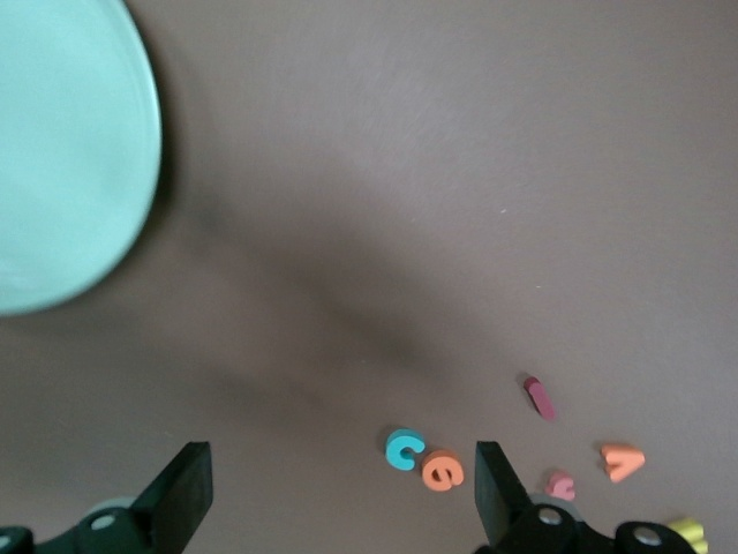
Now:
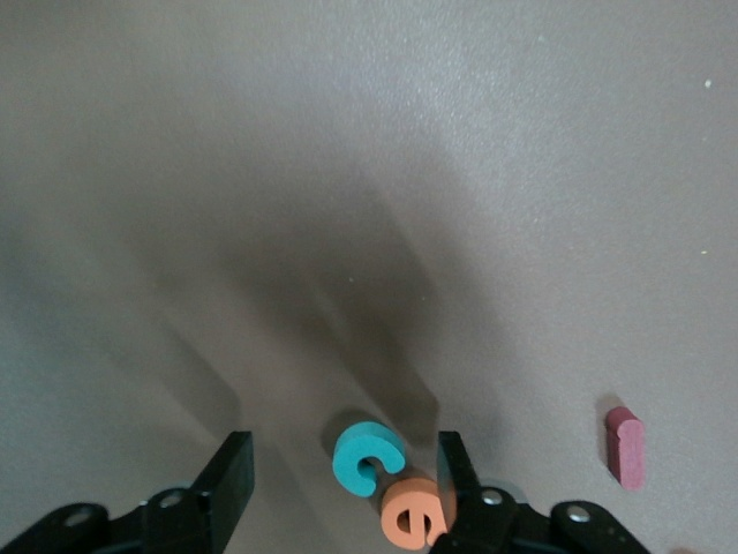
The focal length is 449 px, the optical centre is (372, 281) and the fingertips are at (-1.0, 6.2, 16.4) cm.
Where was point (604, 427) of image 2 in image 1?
[524, 389]
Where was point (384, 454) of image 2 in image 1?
[413, 444]
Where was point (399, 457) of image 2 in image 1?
[421, 443]
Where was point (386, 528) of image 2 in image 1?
[426, 481]
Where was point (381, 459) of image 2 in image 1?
[411, 447]
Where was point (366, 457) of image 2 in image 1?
[403, 448]
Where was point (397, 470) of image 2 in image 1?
[421, 449]
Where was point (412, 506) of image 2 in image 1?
[437, 466]
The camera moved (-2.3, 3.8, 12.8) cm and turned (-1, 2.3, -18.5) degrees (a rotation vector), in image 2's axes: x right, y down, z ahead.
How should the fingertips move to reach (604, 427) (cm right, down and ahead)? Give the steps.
In image 1: (524, 389)
Lens distortion: small
Without the rotation = (524, 389) rotated by (1, -2.3, 18.5) degrees = (464, 419)
Parallax in x = 464 - 604 = -140 px
Pixels from centre = 464 - 372 = 92 px
Depth = (focal length * move right - pixels from centre * move ahead) / parallax = (449 * (-2.3) - 92 * 12.8) / (-140) = (-1032.7 - 1177.6) / (-140) = -2210.3 / (-140) = 15.8 cm
Right of the camera = (x - centre x) * depth / focal length = (604 - 372) * 15.8 / 449 = 8.2 cm
Down from the camera = (y - centre y) * depth / focal length = (427 - 281) * 15.8 / 449 = 5.1 cm
Offset = (right, down, depth) - fingertips = (8.2, 5.1, 15.8) - (-1.0, 6.2, 16.4) = (9.2, -1.1, -0.6) cm
Between the fingers? no
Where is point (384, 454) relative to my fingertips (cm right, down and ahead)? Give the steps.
In image 1: (413, 444)
Lens distortion: small
Without the rotation = (413, 444) rotated by (1, -2.3, 18.5) degrees = (343, 437)
Parallax in x = 343 - 384 = -41 px
Pixels from centre = 343 - 372 = -29 px
Depth = (focal length * move right - pixels from centre * move ahead) / parallax = (449 * (-2.3) - (-29) * 12.8) / (-41) = (-1032.7 - (-371.2)) / (-41) = -661.5 / (-41) = 16.1 cm
Right of the camera = (x - centre x) * depth / focal length = (384 - 372) * 16.1 / 449 = 0.4 cm
Down from the camera = (y - centre y) * depth / focal length = (454 - 281) * 16.1 / 449 = 6.2 cm
Offset = (right, down, depth) - fingertips = (0.4, 6.2, 16.1) - (-1.0, 6.2, 16.4) = (1.4, 0.0, -0.3) cm
Between the fingers? yes
